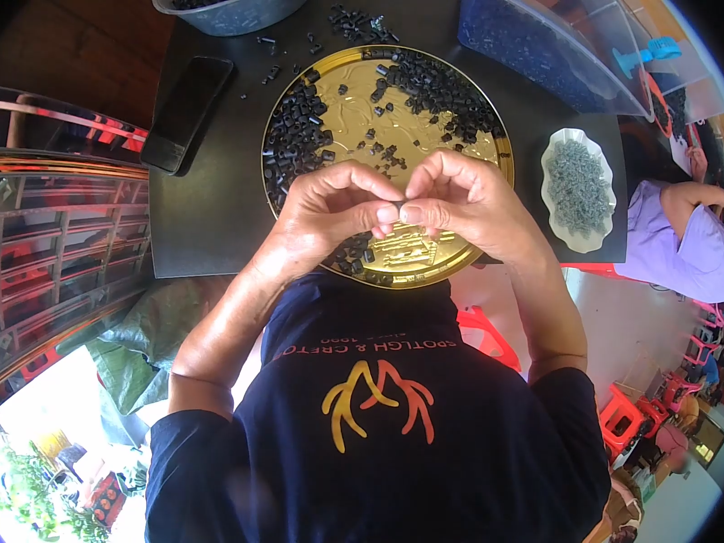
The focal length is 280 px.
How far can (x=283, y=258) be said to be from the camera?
0.22 m

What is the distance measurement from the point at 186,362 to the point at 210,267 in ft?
0.39

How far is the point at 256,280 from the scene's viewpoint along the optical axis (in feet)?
0.78

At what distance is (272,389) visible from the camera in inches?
7.44

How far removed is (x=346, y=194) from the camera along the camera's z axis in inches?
9.31

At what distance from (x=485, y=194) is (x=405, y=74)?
199 millimetres

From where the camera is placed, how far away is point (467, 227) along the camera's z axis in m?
0.20

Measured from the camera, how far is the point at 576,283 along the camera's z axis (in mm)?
1149

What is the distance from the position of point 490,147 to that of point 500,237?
0.594ft

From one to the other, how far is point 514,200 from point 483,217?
3.4 cm

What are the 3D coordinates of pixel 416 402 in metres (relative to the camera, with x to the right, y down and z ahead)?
(0.042, 0.097, 0.189)

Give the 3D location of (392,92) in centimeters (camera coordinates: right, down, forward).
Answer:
(4.0, -21.9, 28.7)

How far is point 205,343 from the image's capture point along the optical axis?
26.1 cm

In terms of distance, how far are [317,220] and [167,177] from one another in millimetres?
232

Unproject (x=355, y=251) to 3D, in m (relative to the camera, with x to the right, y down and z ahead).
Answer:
(-0.007, -0.022, 0.311)

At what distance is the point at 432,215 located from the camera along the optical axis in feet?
0.68

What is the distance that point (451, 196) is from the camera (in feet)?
0.81
